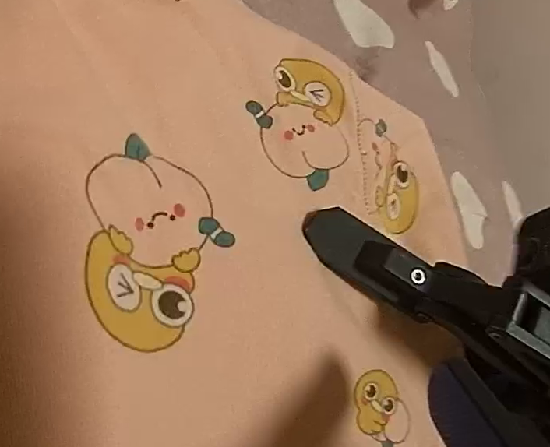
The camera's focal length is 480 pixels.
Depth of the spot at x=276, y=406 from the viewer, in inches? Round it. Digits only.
5
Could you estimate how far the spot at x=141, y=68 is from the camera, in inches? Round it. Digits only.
4
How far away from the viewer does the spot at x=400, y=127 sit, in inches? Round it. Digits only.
8
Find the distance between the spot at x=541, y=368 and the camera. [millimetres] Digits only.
125
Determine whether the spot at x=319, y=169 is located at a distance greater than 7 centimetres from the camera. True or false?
true
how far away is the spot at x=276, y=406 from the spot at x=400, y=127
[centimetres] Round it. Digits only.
14
